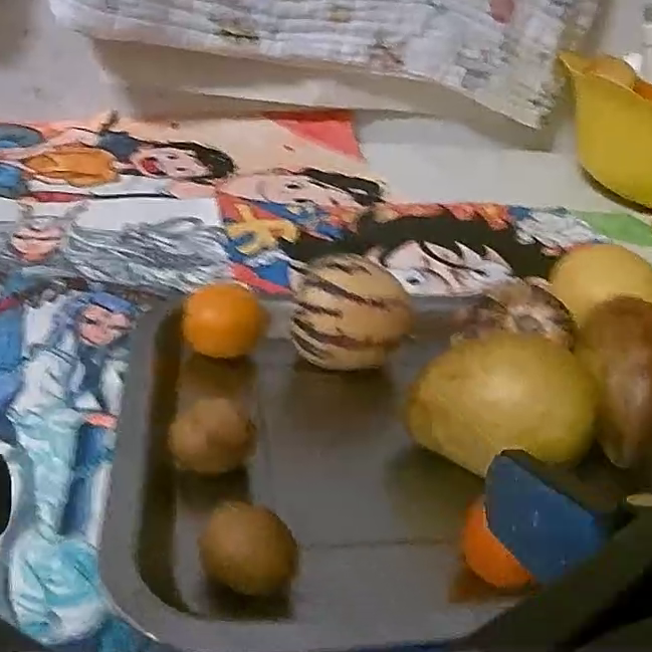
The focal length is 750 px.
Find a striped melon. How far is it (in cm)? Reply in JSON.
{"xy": [350, 312], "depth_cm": 30.0}
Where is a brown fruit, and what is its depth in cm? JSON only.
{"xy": [634, 378], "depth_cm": 25.9}
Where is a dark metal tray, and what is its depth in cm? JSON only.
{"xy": [343, 533], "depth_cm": 23.8}
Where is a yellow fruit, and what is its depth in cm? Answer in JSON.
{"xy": [503, 413], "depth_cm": 23.8}
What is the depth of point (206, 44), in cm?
54.6
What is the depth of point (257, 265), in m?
0.41
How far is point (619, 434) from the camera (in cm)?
25.8
